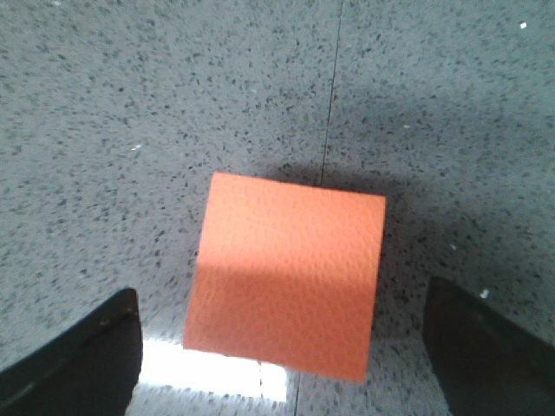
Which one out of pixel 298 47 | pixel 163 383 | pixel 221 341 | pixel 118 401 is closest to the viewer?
pixel 118 401

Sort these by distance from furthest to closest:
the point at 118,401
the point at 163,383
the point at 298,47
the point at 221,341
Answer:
the point at 298,47
the point at 163,383
the point at 221,341
the point at 118,401

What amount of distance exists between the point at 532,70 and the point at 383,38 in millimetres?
74

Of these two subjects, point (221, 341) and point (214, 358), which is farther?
point (214, 358)

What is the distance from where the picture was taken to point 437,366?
0.109m

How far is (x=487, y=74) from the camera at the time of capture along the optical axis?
0.701 ft

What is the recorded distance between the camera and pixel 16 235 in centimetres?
21.5

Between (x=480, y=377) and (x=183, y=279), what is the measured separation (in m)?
0.146

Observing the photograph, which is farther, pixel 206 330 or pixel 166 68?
pixel 166 68

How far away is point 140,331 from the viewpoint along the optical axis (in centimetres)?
11.2

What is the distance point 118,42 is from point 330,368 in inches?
7.59

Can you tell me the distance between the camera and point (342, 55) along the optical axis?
0.220 meters

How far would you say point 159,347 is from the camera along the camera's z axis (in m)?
0.202

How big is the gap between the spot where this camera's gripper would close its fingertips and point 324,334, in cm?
3.1

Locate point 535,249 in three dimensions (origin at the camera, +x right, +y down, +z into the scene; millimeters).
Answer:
(120, 24, 199)

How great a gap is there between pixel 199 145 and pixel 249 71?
0.046 meters

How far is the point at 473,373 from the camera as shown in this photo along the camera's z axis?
0.091 m

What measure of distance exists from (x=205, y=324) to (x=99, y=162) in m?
0.116

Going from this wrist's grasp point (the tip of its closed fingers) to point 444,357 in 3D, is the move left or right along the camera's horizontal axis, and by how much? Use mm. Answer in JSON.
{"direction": "right", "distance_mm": 38}

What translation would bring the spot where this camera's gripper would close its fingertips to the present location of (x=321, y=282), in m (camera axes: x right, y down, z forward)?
(0.013, -0.003, 0.028)

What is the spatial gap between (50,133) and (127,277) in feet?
0.281

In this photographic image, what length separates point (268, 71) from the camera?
8.69 inches

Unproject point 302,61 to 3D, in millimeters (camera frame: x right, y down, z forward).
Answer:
(14, -70, 220)

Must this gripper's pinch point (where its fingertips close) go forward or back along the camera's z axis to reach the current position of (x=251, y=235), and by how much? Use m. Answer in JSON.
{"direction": "forward", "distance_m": 0.033}

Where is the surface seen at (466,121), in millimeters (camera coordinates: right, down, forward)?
(94, -37, 210)

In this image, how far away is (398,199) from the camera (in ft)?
0.676

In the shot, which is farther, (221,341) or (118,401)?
(221,341)
